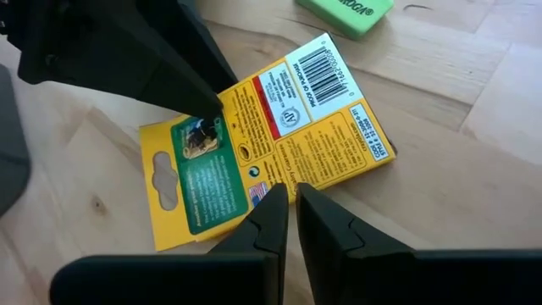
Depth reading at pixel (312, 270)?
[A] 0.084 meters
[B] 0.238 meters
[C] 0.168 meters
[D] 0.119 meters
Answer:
[A] 0.084 meters
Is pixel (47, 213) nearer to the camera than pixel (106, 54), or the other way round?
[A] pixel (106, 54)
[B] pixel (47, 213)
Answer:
[A] pixel (106, 54)
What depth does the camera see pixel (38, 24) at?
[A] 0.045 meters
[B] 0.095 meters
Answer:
[B] 0.095 meters
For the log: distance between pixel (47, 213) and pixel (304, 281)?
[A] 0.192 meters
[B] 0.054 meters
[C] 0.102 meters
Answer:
[A] 0.192 meters
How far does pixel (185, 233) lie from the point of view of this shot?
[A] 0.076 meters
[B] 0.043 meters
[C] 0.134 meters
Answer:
[C] 0.134 meters
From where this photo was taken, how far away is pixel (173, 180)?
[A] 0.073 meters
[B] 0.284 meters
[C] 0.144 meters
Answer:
[C] 0.144 meters
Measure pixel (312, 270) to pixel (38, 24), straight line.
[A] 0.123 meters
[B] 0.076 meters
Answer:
[A] 0.123 meters
